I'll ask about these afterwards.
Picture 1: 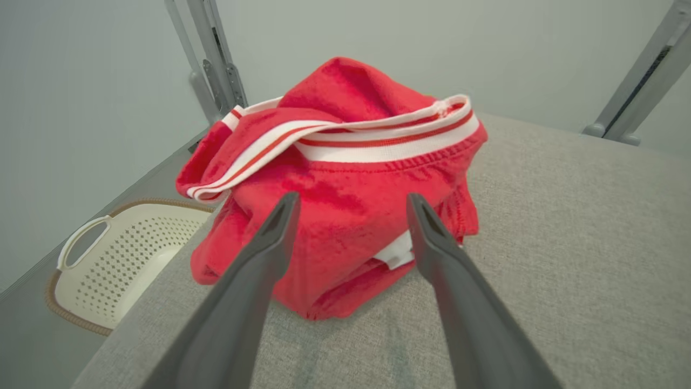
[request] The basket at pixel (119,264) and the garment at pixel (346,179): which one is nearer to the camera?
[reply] The garment
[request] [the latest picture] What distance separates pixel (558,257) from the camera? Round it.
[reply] 7 inches
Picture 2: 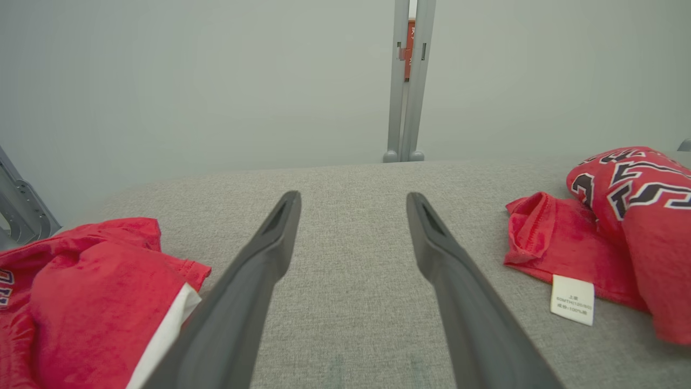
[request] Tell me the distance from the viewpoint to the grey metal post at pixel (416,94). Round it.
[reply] 25 inches
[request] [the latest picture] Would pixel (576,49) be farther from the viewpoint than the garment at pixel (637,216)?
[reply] Yep
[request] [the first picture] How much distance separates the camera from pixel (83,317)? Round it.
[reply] 19 inches
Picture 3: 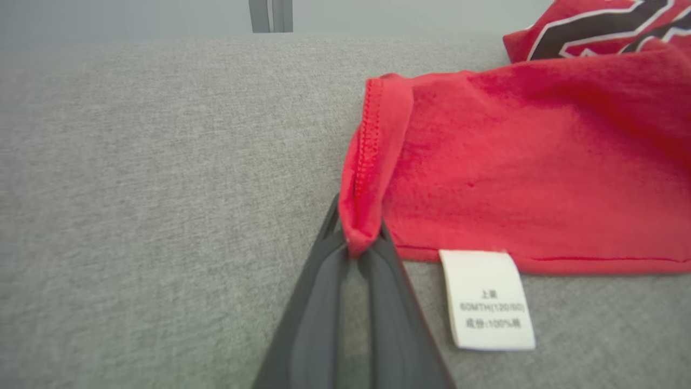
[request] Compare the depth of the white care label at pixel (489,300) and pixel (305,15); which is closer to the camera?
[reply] The white care label at pixel (489,300)
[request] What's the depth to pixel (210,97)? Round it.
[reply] 6 inches
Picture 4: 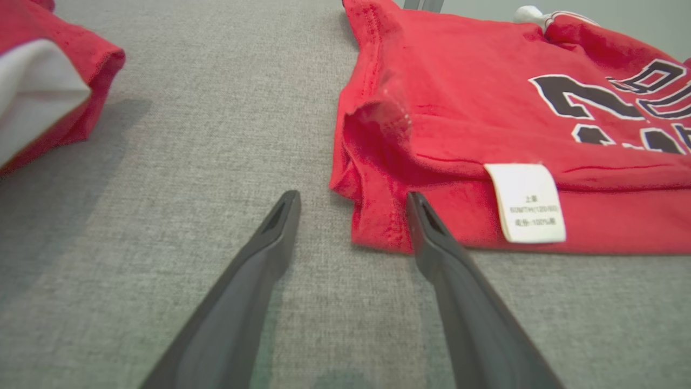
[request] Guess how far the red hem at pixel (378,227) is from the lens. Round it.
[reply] 4 inches
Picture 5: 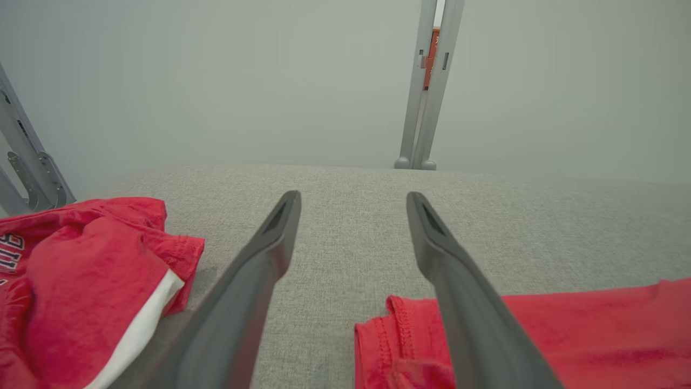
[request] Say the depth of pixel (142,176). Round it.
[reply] 14 inches
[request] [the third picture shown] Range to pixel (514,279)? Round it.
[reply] 4 inches
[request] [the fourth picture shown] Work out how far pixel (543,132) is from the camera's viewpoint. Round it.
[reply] 6 inches
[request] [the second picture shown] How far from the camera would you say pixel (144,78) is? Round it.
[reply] 23 inches
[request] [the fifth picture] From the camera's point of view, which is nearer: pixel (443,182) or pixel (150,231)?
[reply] Pixel (150,231)
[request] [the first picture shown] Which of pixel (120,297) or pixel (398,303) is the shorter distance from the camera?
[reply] Pixel (398,303)
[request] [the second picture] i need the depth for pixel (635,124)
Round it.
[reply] 28 inches
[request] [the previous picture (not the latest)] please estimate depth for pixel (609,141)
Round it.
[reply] 6 inches
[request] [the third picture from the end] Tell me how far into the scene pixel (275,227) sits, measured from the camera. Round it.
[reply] 4 inches
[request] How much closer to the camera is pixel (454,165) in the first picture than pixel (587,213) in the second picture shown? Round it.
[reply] 4 inches
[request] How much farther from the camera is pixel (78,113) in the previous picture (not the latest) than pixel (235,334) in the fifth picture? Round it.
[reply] 2 inches
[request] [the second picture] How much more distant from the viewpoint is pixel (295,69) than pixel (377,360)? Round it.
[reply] 17 inches
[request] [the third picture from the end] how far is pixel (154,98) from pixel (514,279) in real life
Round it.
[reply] 7 inches
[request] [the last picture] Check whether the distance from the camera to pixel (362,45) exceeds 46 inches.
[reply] Nope
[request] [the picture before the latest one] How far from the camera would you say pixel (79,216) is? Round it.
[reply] 4 inches
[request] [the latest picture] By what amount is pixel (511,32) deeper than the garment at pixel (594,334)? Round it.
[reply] 15 inches
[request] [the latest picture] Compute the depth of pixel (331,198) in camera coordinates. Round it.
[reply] 12 inches
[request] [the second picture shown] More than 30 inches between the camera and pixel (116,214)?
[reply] Nope
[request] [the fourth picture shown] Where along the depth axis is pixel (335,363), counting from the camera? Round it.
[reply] 3 inches
